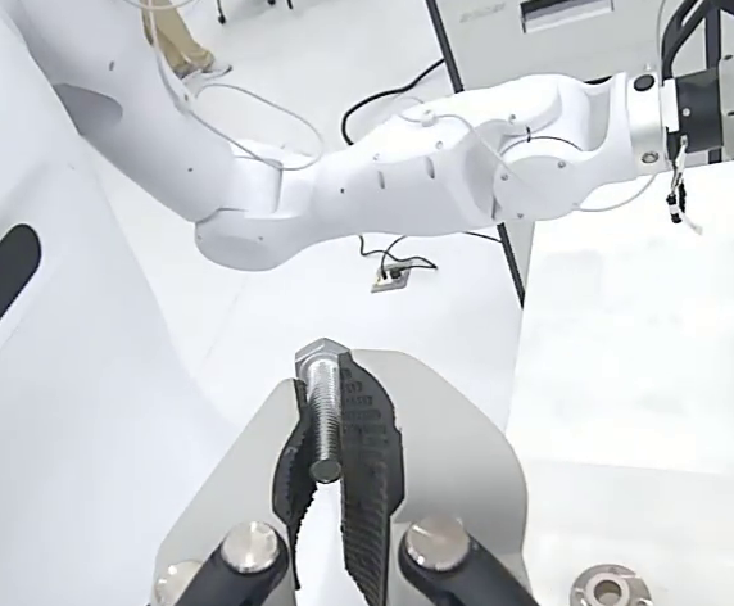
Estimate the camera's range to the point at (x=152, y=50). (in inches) About 18.4in.
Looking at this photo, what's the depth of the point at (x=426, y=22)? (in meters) About 2.971m.
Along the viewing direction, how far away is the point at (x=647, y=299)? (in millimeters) About 604mm.
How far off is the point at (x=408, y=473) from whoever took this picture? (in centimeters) About 9.5cm.
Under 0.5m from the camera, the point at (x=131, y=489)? Yes.
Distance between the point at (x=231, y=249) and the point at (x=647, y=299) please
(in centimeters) About 41.0cm.
